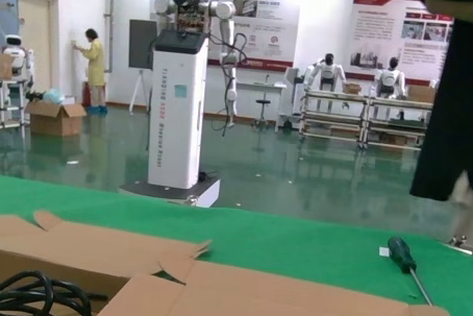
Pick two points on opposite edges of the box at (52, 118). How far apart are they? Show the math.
Real size ≈ 59.1 cm
Edge pixels: (32, 117), (82, 121)
Size in pixels = √((82 − 32)² + (121 − 117)²) = 50 px
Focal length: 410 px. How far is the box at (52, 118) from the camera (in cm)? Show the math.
Depth = focal length × real size / size in pixels = 410 × 59.1 / 50 = 484.6 cm
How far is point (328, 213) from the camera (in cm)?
322.9
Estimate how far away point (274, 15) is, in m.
6.243
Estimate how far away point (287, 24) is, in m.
6.253
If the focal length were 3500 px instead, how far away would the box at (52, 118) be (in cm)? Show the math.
Depth = focal length × real size / size in pixels = 3500 × 59.1 / 50 = 4137.0 cm
